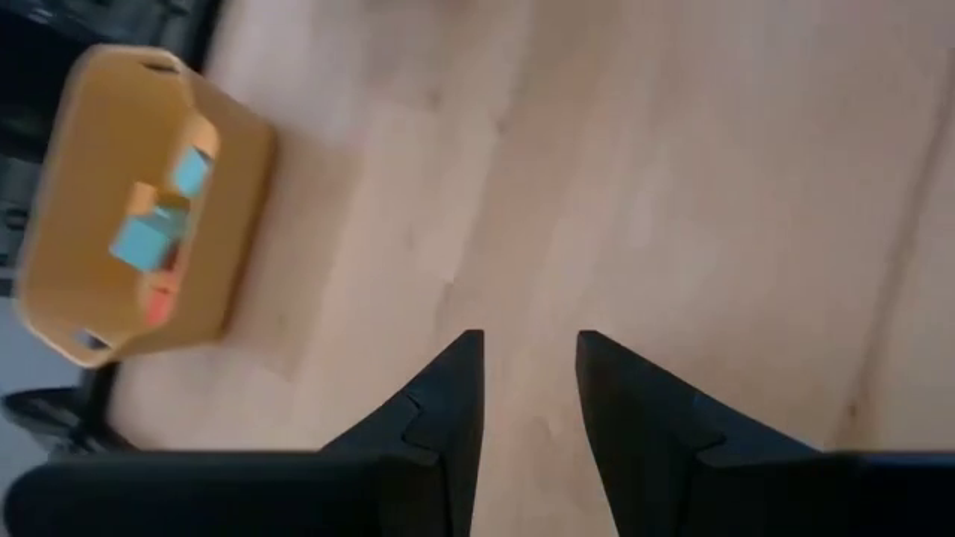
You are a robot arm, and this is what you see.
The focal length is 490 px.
Right or left: which way to slide the gripper toward the bin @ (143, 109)? Tell me briefly.
Going by the photo, left.
What's the approach-axis offset to the bin from the fingertips? Roughly is fine. Tell me briefly.
Something like 30 centimeters.
